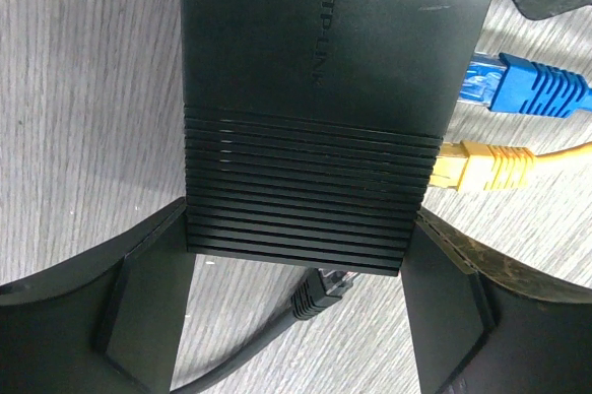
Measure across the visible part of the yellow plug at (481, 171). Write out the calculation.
Real size ≈ 1.4 cm
Endpoints: (480, 190), (485, 144)
Size in the image = sqrt((485 - 480)^2 + (190 - 144)^2) = 46 px
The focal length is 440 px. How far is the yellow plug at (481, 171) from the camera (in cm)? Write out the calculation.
Depth = focal length * real size / size in the image = 440 * 1.4 / 46 = 13.4 cm
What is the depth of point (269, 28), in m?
0.095
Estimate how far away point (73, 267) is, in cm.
8.5
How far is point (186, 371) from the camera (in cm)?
21.1
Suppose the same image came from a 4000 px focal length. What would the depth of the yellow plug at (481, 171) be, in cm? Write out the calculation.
Depth = focal length * real size / size in the image = 4000 * 1.4 / 46 = 121.7 cm
